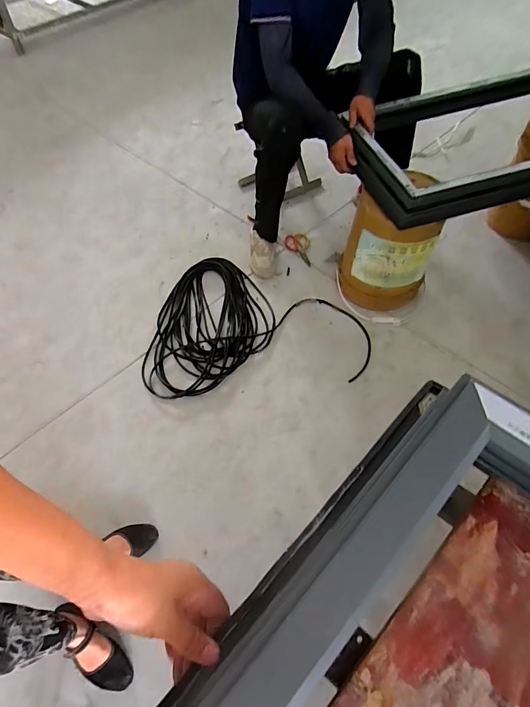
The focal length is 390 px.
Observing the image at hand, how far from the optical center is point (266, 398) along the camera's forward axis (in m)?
1.277

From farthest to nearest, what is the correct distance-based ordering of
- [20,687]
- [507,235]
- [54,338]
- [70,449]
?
1. [507,235]
2. [54,338]
3. [70,449]
4. [20,687]

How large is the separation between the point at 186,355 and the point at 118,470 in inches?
17.79

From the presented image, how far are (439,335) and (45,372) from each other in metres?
1.390

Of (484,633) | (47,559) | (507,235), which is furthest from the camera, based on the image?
(507,235)

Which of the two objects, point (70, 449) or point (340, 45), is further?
point (340, 45)

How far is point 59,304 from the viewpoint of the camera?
1499 millimetres

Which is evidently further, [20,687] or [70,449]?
[70,449]

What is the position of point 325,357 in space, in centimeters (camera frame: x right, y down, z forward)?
(20.2, 2.5, 137.6)

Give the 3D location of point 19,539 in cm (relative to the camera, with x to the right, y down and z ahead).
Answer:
(-18.1, 13.7, 25.8)

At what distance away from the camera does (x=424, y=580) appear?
332 mm

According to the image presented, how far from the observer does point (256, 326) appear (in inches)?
55.40

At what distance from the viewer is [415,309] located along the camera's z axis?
143.0 centimetres

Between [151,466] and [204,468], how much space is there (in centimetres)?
17.6

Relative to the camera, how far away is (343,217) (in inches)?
71.52

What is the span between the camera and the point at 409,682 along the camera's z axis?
287 millimetres

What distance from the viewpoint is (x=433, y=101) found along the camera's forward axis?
1.406 m

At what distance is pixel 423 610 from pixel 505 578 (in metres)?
0.082

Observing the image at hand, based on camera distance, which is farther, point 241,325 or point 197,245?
point 197,245

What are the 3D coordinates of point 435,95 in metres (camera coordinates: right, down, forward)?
(0.536, -0.814, 1.414)

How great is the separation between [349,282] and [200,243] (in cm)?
65.1

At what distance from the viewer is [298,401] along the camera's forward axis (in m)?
1.271

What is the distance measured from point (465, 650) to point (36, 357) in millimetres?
1489
